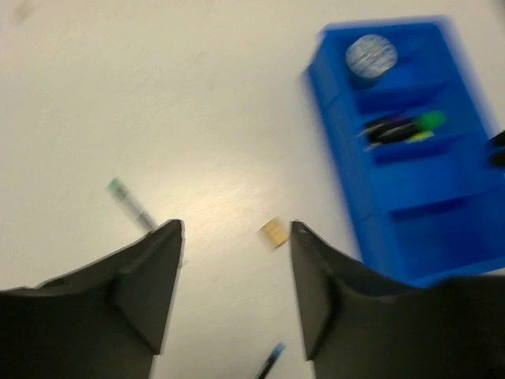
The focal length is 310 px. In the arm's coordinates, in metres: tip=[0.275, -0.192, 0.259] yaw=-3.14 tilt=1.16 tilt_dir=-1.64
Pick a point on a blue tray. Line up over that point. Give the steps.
Blue tray: pixel (424, 199)
Where the gripper would land: (209, 258)
Gap right in the image ≈ 0.305 m
Gap up in the image ≈ 0.086 m
Image right, in the arm's axes = (cos(yaw), sin(yaw)) = (cos(-3.14), sin(-3.14)) = (-1.000, -0.002)
Image up, in the arm's axes = (-sin(yaw), cos(yaw)) = (0.002, -1.000)
Move = gap right × image right + gap up × image up = 0.305 × (-1.000, -0.002) + 0.086 × (0.002, -1.000) = (-0.305, -0.087) m
Target = tip + move = (0.275, -0.192) + (-0.305, -0.087) = (-0.030, -0.279) m
Length of the move = √((-0.305)² + (-0.087)²) = 0.317 m
Lined up before moving (within 0.02 m)? 0.317 ≥ 0.02, so no
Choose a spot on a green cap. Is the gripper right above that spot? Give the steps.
Green cap: pixel (434, 118)
Where the gripper would land: (209, 258)
Gap right in the image ≈ 0.320 m
Gap up in the image ≈ 0.202 m
Image right, in the arm's axes = (cos(yaw), sin(yaw)) = (cos(-3.14), sin(-3.14)) = (-1.000, -0.002)
Image up, in the arm's axes = (-sin(yaw), cos(yaw)) = (0.002, -1.000)
Move = gap right × image right + gap up × image up = 0.320 × (-1.000, -0.002) + 0.202 × (0.002, -1.000) = (-0.320, -0.203) m
Target = tip + move = (0.275, -0.192) + (-0.320, -0.203) = (-0.045, -0.395) m
Length of the move = √((-0.320)² + (-0.203)²) = 0.379 m
Lined up (within 0.02 m)? 0.379 ≥ 0.02, so no
